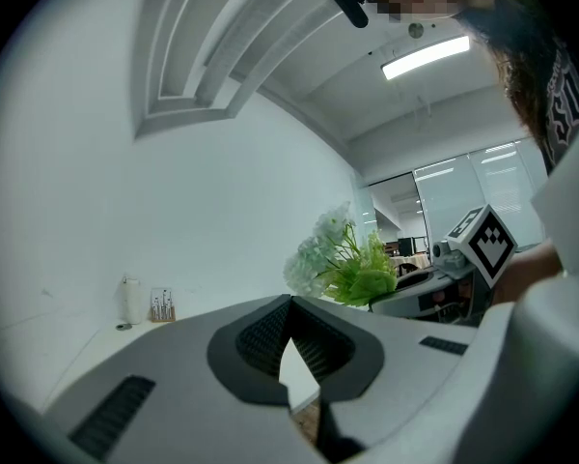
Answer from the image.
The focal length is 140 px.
nearer item, the point at (371, 162) vs the point at (411, 204)	point at (371, 162)
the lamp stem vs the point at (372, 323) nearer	lamp stem not found
